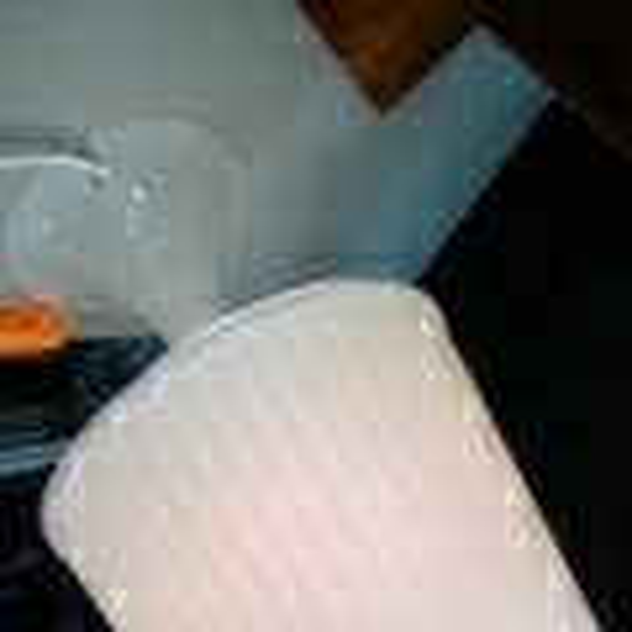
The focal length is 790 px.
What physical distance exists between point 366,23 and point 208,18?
3.10 inches

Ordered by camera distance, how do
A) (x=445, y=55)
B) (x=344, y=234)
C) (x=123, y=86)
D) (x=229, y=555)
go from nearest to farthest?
(x=229, y=555)
(x=123, y=86)
(x=445, y=55)
(x=344, y=234)

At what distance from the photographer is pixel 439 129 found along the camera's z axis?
495mm

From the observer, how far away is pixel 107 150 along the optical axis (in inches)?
14.70

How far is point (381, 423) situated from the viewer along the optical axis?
274 millimetres

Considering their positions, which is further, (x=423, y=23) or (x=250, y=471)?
(x=423, y=23)

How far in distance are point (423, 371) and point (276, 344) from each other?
60 millimetres

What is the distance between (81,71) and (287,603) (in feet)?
0.77

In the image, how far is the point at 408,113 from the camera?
467mm

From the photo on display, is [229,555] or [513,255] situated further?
[513,255]

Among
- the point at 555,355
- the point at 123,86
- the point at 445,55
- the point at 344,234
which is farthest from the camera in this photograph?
the point at 555,355

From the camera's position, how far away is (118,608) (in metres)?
0.28

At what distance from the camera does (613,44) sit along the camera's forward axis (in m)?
0.39

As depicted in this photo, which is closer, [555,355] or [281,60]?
[281,60]

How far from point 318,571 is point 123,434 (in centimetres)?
7.7

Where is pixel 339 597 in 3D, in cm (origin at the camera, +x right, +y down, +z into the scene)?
(-0.1, 8.3, 25.8)

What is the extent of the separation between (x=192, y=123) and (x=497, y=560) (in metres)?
0.25

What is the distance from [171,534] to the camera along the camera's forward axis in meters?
0.26

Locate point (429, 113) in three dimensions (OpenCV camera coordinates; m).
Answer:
(0.052, -0.136, 0.478)

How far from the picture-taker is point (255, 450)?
0.846 ft

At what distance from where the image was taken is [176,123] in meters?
0.39

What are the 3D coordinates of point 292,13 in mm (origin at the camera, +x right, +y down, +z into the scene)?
(-23, -152, 374)

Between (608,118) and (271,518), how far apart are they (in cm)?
26.9
